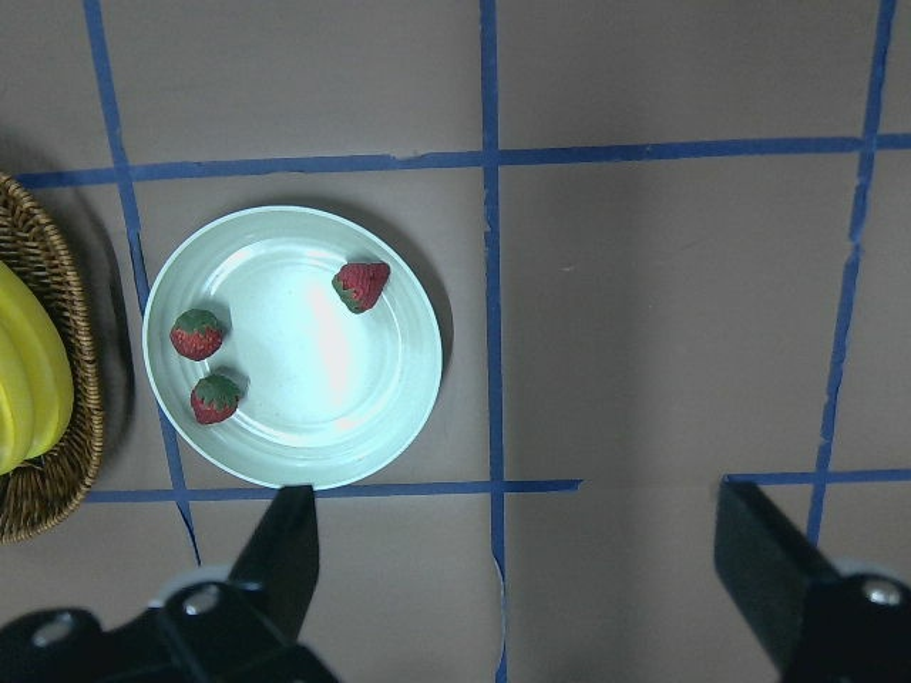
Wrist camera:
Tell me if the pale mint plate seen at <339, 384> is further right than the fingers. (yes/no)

No.

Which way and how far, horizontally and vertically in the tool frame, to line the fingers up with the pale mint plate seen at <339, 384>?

It's 10.7 cm to the left and 5.5 cm down.

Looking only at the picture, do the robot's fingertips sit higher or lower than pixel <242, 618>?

In the picture, the robot's fingertips appear higher than pixel <242, 618>.

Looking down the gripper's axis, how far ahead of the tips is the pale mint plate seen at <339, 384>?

29.7 cm from the fingertips.

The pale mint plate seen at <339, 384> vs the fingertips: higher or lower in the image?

In the image, the pale mint plate seen at <339, 384> appears higher than the fingertips.

